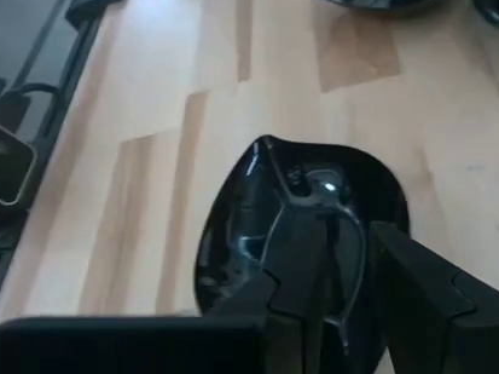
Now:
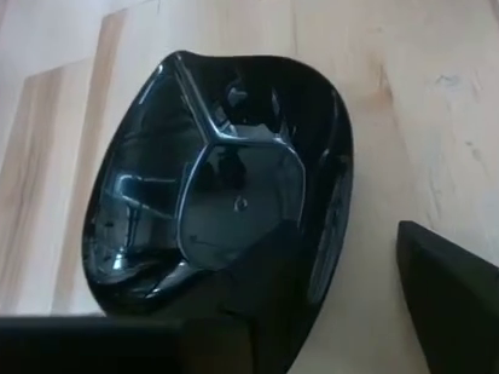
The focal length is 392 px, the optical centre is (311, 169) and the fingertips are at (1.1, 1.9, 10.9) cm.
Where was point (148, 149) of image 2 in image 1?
[252, 212]
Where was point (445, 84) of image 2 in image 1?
[474, 170]
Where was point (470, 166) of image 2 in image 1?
[494, 235]
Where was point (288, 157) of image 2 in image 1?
[352, 225]
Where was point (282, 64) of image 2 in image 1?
[349, 152]
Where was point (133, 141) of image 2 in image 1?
[249, 209]
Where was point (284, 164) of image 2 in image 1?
[352, 227]
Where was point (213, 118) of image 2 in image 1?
[297, 190]
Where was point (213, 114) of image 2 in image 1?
[297, 188]
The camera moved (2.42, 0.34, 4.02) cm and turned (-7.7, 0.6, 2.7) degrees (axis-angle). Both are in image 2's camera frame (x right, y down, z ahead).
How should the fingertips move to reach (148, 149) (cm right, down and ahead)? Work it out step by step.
In image 1: (252, 212)
Lens distortion: small
Corrected for the turn = (252, 212) rotated by (7.7, -0.6, -2.7) degrees = (249, 162)
Disparity in x = 249 - 148 = 101 px
Pixels from centre = 249 - 311 = -62 px
Depth = (focal length × move right - pixels from centre × move ahead) / disparity = (392 × 2.42 - (-62) × 4.02) / 101 = (948.64 - (-249.24)) / 101 = 1197.88 / 101 = 11.9 cm
Right of the camera = (x - centre x) × depth / focal length = (148 - 311) × 11.9 / 392 = -4.9 cm
Down from the camera = (y - centre y) × depth / focal length = (149 - 169) × 11.9 / 392 = -0.6 cm
Offset = (right, down, depth) - fingertips = (-4.9, -0.6, 11.9) - (1.1, 1.9, 10.9) = (-6.0, -2.5, 1.0) cm
Would the fingertips close on that exact spot? no
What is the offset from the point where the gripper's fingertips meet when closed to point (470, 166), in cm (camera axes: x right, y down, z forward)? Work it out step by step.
In image 1: (494, 235)
Lens distortion: small
Corrected for the turn = (494, 235) rotated by (7.7, -0.6, -2.7) degrees = (489, 173)
Disparity in x = 489 - 470 = 19 px
Pixels from centre = 489 - 311 = 178 px
Depth = (focal length × move right - pixels from centre × move ahead) / disparity = (392 × 2.42 - 178 × 4.02) / 19 = (948.64 - 715.56) / 19 = 233.08 / 19 = 12.3 cm
Right of the camera = (x - centre x) × depth / focal length = (470 - 311) × 12.3 / 392 = 5.0 cm
Down from the camera = (y - centre y) × depth / focal length = (166 - 169) × 12.3 / 392 = -0.1 cm
Offset = (right, down, depth) - fingertips = (5.0, -0.1, 12.3) - (1.1, 1.9, 10.9) = (3.9, -2.0, 1.4) cm
Would the fingertips close on that exact spot? no
